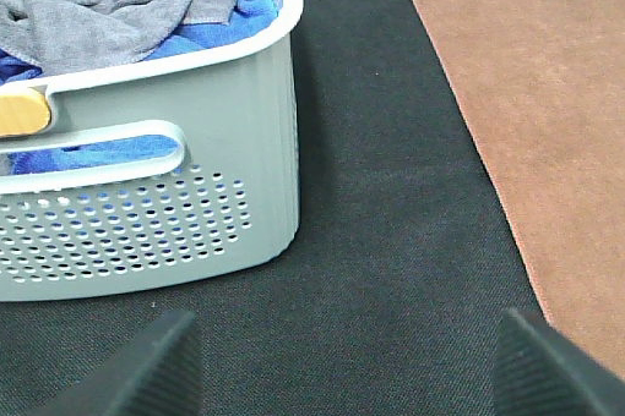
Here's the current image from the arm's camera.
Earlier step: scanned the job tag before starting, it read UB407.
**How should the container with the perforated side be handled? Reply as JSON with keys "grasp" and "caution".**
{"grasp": "hold it by the rim or the slot handle", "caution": "keep it upright so the contents don't spill out"}

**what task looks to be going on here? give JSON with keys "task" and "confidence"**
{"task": "handling cloths in a laundry basket, either loading or unloading", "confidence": "medium"}

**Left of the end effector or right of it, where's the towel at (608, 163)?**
Right

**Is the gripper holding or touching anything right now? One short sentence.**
No, nothing is between the fingers and they don't appear to be touching any object.

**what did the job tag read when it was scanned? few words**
It read UB407

